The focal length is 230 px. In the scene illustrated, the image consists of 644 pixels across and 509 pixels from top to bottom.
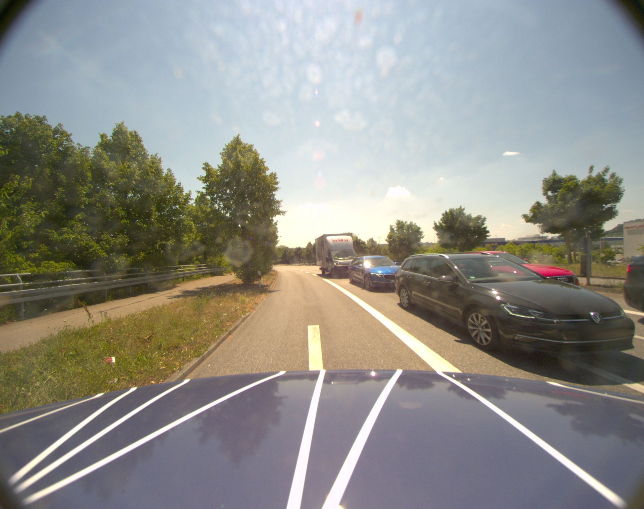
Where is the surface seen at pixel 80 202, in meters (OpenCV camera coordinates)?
(-9.18, -2.05, 8.53)

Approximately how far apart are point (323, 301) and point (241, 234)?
7.03 m

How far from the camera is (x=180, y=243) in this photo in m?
13.1

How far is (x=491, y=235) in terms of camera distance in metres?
31.5

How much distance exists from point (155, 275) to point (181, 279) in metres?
3.90

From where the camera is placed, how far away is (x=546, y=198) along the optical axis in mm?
19975

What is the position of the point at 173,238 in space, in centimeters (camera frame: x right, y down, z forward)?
(-835, -102, 1260)

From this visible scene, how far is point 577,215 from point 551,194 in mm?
2664

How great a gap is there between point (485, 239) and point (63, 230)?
39.7 metres

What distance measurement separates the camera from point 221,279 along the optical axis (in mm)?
18501

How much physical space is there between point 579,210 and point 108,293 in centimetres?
3227

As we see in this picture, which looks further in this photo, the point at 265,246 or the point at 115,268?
the point at 265,246

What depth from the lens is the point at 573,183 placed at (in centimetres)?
1854

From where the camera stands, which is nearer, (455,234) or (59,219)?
(59,219)

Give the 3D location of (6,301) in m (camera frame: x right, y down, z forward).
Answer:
(-7.79, 1.09, 5.56)

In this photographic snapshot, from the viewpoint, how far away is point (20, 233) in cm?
672

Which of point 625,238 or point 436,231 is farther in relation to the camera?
point 625,238

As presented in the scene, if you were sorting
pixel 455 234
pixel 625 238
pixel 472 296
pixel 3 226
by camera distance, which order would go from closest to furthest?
pixel 472 296
pixel 3 226
pixel 455 234
pixel 625 238

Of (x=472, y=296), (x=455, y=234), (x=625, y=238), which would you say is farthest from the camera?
(x=625, y=238)

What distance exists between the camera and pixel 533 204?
20.6 m

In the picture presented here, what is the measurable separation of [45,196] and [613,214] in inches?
1345

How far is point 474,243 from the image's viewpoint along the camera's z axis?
3286cm

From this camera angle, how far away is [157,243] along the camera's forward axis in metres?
11.4
